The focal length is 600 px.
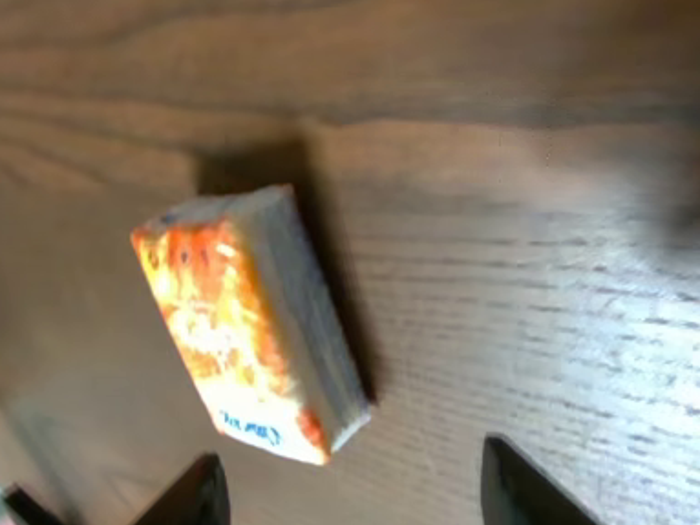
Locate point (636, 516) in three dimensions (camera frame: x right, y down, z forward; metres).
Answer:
(0.064, 0.057, 0.133)

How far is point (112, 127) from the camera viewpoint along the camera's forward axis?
204 millimetres

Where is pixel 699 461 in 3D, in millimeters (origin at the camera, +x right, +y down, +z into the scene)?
(69, 40, 117)

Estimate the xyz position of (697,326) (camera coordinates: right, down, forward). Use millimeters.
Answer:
(62, 11, 107)

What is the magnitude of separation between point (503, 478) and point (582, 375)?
5.4 cm

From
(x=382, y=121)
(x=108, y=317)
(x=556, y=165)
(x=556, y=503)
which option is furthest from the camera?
(x=108, y=317)

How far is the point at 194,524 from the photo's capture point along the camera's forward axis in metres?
0.079

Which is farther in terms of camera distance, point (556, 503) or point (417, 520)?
point (417, 520)

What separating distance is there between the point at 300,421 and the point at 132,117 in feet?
0.372

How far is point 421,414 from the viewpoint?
16.5 cm

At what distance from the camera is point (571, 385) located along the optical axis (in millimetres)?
129

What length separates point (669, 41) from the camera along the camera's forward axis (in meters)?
0.091

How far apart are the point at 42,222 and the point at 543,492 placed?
0.899 feet

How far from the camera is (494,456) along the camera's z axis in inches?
3.40

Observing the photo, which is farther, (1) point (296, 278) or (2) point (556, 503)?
(1) point (296, 278)

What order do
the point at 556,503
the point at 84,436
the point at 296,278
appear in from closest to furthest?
the point at 556,503 < the point at 296,278 < the point at 84,436

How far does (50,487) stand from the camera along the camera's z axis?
1.844 ft

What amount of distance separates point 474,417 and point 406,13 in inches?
3.84

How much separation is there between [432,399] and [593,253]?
6.5 centimetres

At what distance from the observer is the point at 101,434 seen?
37.5 cm

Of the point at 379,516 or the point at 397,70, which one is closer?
the point at 397,70

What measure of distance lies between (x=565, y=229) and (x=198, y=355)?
0.112 m

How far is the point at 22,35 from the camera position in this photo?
0.218 m
